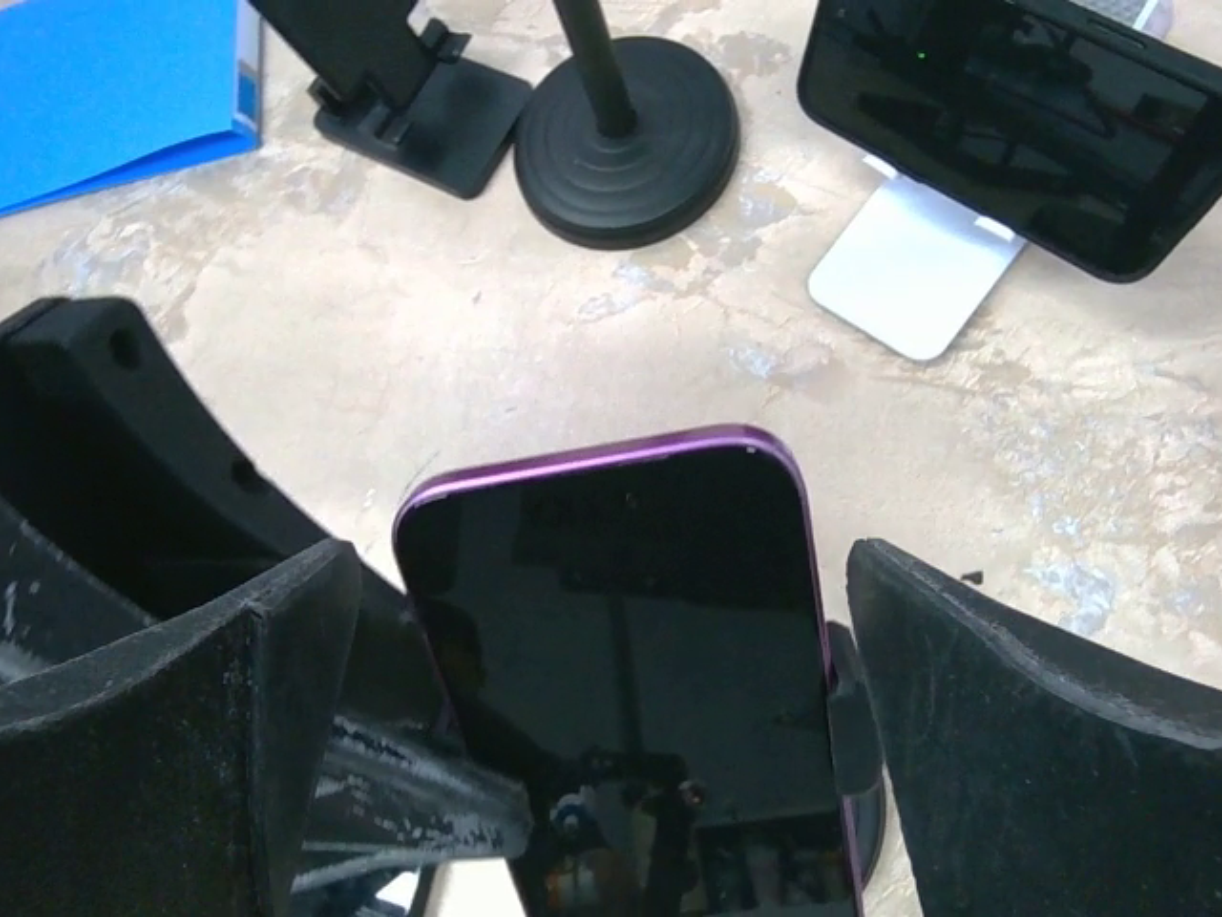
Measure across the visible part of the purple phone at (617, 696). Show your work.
True span ≈ 7.0 cm
Opposite edges: (458, 720), (830, 664)
Span in pixels = sqrt((830 - 458)^2 + (720 - 664)^2) = 376 px
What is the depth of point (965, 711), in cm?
10.1
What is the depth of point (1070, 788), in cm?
7.8
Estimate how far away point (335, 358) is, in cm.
42.1
